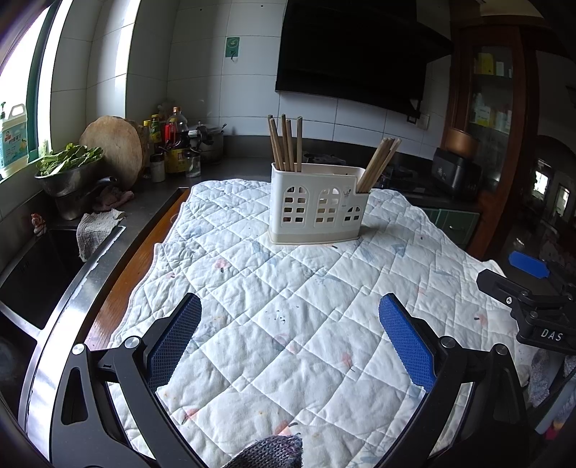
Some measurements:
**I want to know how far the surface at x=199, y=112 is from the camera.**
40.5 in

**Give the 3D distance separating the surface at x=179, y=65 and the surface at x=220, y=212.**
40.9 in

**Quick check: how far is the surface at x=227, y=351 from the surface at x=118, y=244?**
14.9 in

**Estimate the real-world distance between the surface at x=387, y=402 and the surface at x=199, y=112.**
53.3 in

**Which of the two, the surface at x=220, y=212 or the surface at x=227, y=351, is further from the camera?**
the surface at x=220, y=212

**Depth-wise, the surface at x=118, y=244 or the surface at x=273, y=108: which comes first?**
the surface at x=118, y=244

**What's the depth to the surface at x=387, y=402?**
6.8 in

